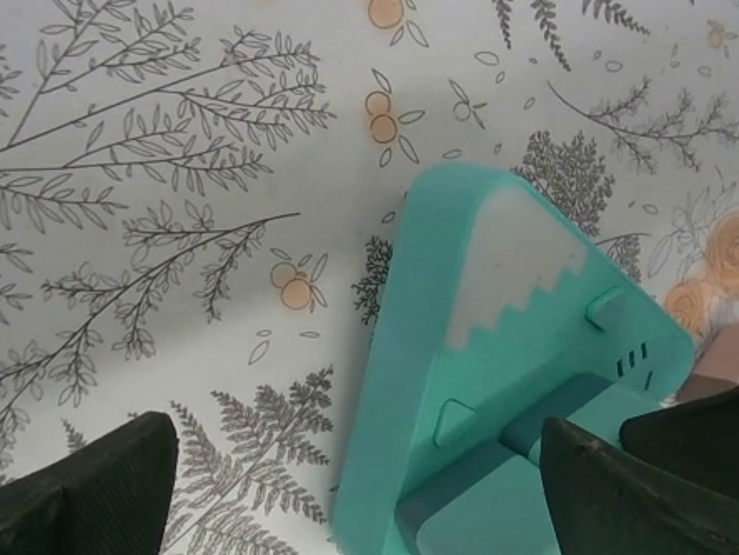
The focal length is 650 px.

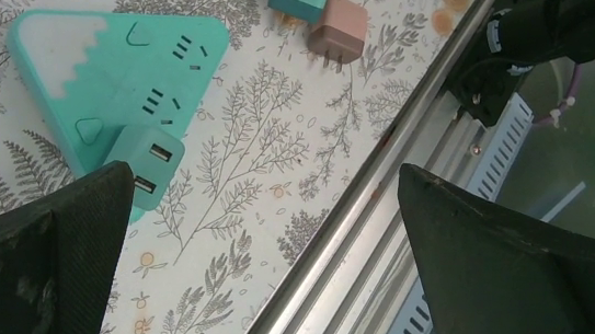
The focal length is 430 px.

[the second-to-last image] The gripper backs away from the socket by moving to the left.
